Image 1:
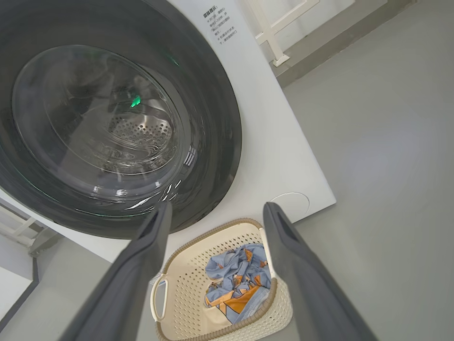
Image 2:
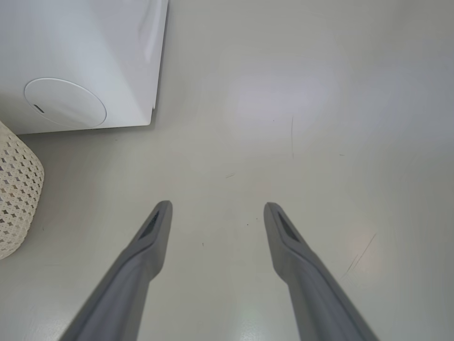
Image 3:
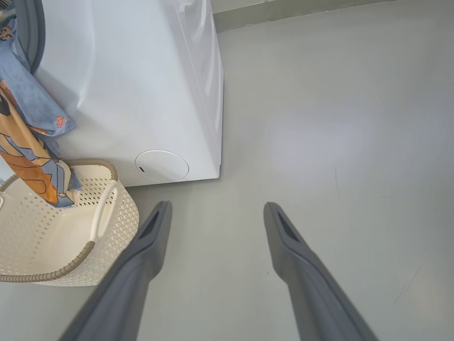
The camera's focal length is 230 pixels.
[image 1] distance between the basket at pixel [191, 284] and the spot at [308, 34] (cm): 121.2
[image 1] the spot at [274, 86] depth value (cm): 36.2
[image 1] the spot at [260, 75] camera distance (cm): 35.0
